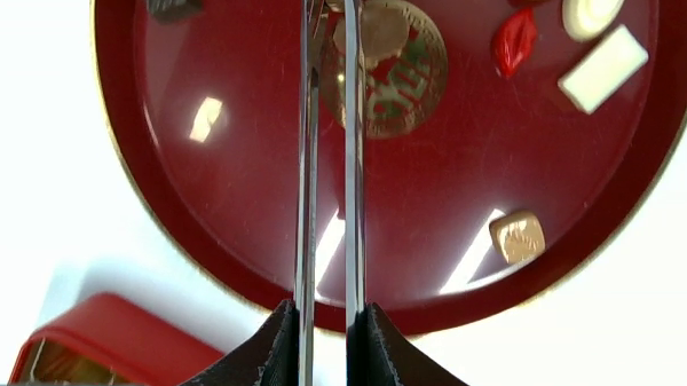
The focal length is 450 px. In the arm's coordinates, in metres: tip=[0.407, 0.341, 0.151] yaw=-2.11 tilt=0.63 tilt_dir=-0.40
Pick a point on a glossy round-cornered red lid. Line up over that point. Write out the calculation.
Glossy round-cornered red lid: at (470, 146)
Where the gripper would land: (354, 231)
Error right in the image ≈ 0.064 m
Error up in the image ≈ 0.051 m
Image right, in the arm's axes = (cos(yaw), sin(yaw)) = (cos(-2.11), sin(-2.11)) = (-0.513, -0.858)
Image up, in the arm's axes = (-sin(yaw), cos(yaw)) = (0.858, -0.513)
Move = error right × image right + error up × image up = 0.064 × (-0.513, -0.858) + 0.051 × (0.858, -0.513) = (0.011, -0.081) m
Goal = tip + move = (0.407, 0.341) + (0.011, -0.081) = (0.418, 0.260) m
Length of the move = √(0.011² + (-0.081)²) = 0.082 m
Already lined up (within 0.02 m)? 0.082 ≥ 0.02, so no
